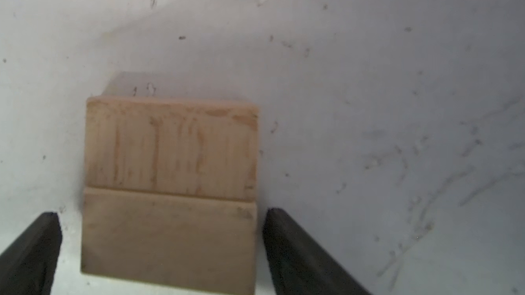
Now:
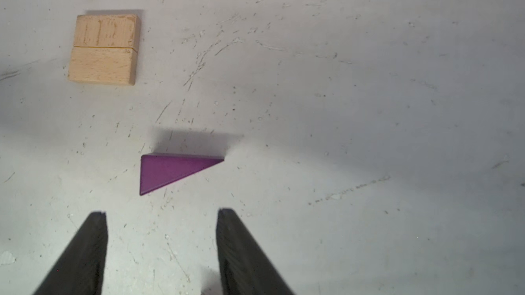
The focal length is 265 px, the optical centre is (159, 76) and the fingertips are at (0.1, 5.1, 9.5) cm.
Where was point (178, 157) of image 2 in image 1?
out of view
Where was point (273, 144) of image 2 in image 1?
out of view
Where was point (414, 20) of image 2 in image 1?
out of view
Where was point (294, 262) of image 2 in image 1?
out of view
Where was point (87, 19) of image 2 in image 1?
[116, 114]
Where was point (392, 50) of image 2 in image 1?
out of view
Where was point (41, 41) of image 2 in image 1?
out of view
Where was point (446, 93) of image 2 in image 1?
out of view
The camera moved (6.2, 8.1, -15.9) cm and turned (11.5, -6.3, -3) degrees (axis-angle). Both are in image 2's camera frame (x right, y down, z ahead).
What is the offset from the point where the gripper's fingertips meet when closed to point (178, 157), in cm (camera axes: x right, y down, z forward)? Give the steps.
Same point in image 1: out of view, so can't triangulate
Depth by eye ≈ 18.8 cm
Right of the camera ≈ 1.4 cm
Down from the camera ≈ 5.4 cm
Offset = (right, down, depth) − fingertips = (1.4, 5.4, 18.8) − (0.1, 5.1, 9.5) = (1.3, 0.3, 9.3) cm
Between the fingers? no
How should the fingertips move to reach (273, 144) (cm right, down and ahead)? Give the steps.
Same point in image 1: out of view, so can't triangulate
Depth by eye ≈ 20.2 cm
Right of the camera ≈ 8.7 cm
Down from the camera ≈ 4.9 cm
Offset = (right, down, depth) − fingertips = (8.7, 4.9, 20.2) − (0.1, 5.1, 9.5) = (8.6, -0.2, 10.7) cm
Between the fingers? no
